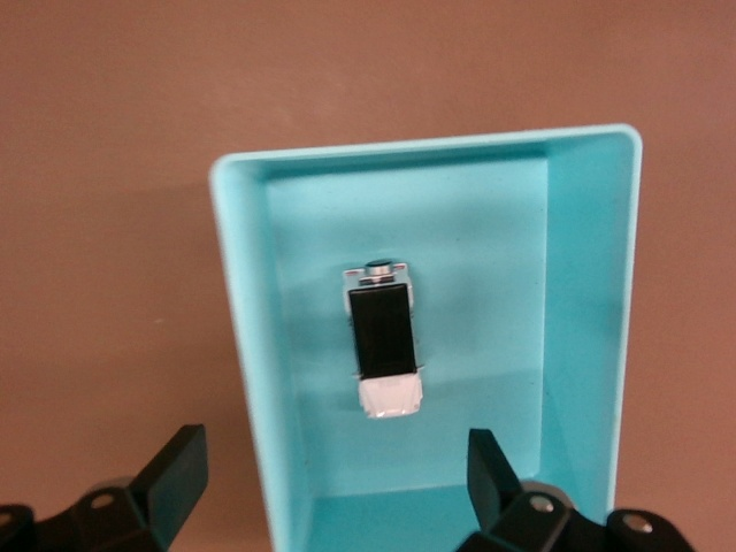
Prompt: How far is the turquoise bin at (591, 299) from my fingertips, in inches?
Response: about 8.5 in

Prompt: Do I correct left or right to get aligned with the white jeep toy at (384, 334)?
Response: right

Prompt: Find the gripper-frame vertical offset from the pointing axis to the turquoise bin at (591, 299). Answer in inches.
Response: up by 1.1 in

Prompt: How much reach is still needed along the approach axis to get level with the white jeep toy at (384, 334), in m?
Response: about 0.175 m

